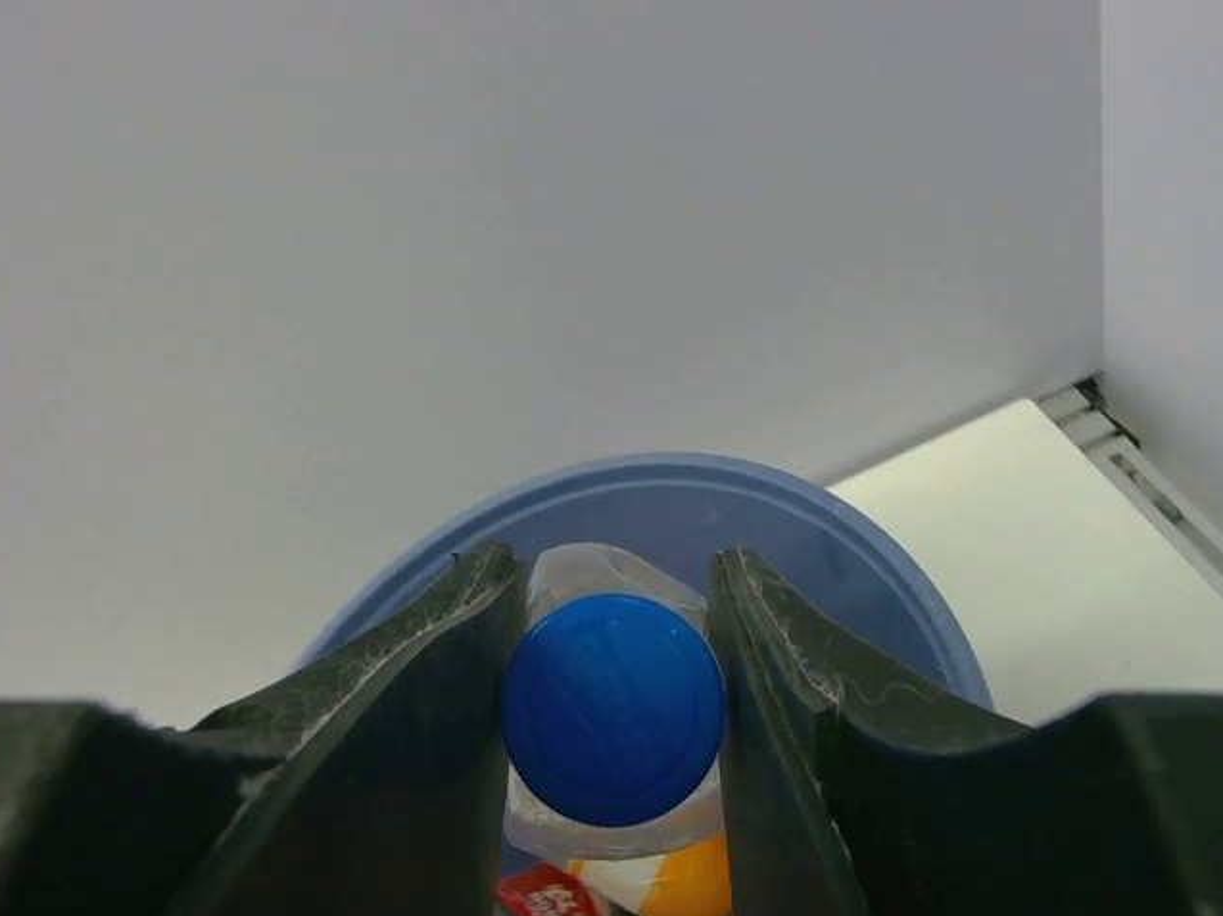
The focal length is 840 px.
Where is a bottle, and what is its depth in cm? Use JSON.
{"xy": [613, 682], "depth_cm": 10.3}
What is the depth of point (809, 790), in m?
0.070
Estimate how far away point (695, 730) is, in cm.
10.2
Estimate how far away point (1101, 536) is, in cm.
51.4
